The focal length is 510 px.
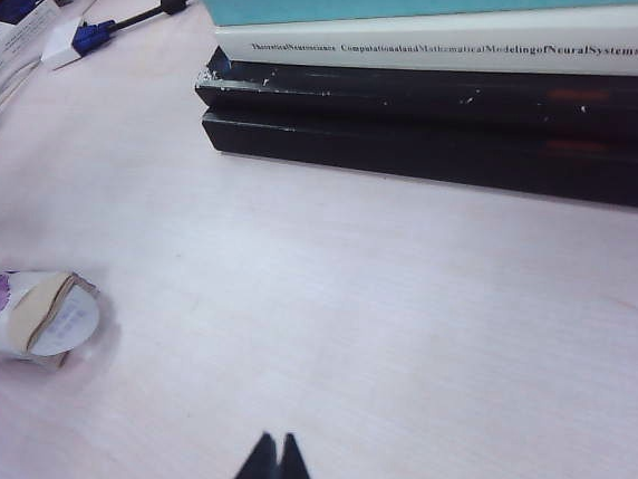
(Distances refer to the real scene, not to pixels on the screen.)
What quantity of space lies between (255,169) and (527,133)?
0.565 feet

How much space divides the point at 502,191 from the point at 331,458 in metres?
0.154

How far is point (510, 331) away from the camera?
0.219 meters

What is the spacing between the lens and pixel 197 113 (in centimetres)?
39.8

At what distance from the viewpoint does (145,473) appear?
0.244m

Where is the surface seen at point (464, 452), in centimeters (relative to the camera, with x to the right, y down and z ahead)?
(5.8, 8.4, 19.9)

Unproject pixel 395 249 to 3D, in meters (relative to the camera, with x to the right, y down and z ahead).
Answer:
(0.040, 0.005, 0.264)

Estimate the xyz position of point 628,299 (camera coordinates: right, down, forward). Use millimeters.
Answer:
(128, 25, 209)

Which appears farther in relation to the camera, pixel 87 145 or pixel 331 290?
pixel 87 145

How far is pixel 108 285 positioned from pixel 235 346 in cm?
11.1

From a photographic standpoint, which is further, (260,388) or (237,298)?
(237,298)

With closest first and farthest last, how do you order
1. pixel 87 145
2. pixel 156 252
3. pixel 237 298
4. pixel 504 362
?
pixel 504 362
pixel 237 298
pixel 156 252
pixel 87 145

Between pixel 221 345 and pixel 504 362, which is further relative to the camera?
pixel 221 345

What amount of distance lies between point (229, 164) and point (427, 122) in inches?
5.84

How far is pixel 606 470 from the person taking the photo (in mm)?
179

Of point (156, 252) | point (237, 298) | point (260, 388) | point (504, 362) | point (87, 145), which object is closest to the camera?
point (504, 362)

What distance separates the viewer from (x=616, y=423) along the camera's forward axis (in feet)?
0.611

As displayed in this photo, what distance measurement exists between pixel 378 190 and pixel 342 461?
0.146 m

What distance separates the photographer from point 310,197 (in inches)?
12.06

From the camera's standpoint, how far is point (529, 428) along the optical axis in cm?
19.6

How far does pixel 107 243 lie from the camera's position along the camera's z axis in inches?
13.74

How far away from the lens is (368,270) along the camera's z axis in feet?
0.860

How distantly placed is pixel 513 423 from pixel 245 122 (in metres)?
0.227
